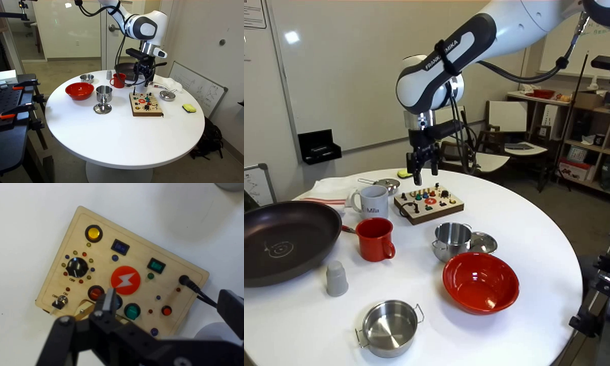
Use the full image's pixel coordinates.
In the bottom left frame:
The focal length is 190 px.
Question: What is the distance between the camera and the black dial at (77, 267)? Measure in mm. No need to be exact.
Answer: 243

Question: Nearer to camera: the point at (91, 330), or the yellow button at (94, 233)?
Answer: point at (91, 330)

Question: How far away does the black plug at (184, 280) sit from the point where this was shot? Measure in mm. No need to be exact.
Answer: 236

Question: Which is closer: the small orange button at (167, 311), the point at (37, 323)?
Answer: small orange button at (167, 311)

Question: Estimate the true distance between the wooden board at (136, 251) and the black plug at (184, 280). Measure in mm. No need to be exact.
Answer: 73

